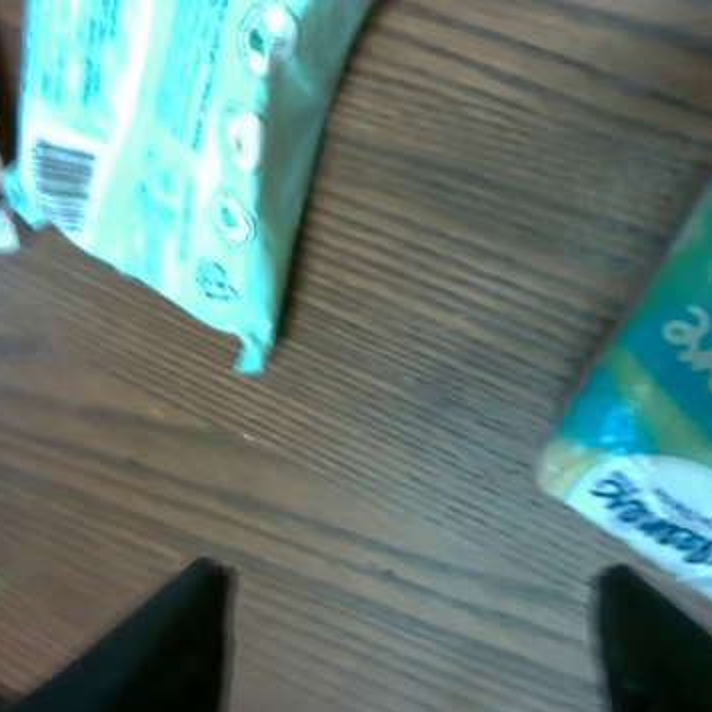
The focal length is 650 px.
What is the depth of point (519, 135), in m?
0.131
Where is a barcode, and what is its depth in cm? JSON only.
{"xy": [61, 163], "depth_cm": 14.6}
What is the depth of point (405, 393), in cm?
16.0
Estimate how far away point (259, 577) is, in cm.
20.1
